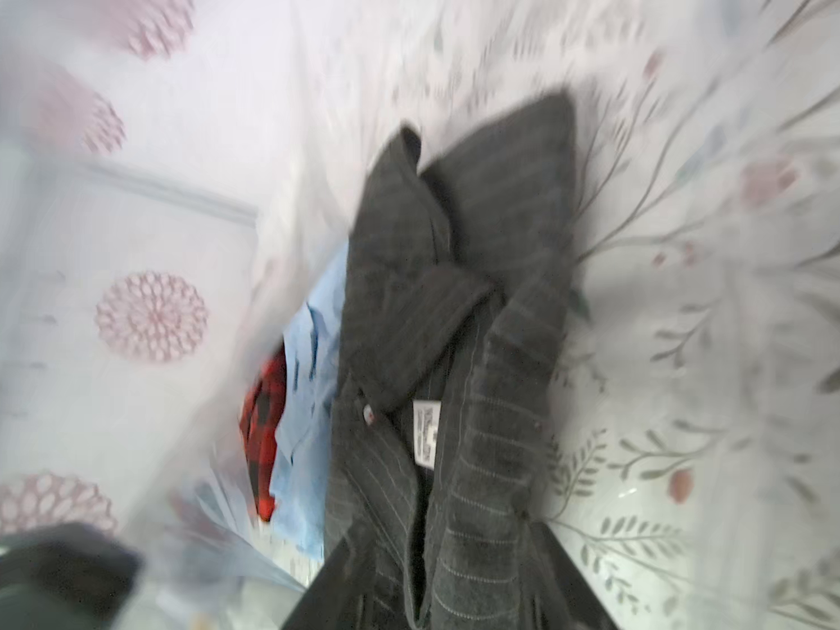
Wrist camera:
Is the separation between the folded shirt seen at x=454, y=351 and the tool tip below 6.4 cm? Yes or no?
No.

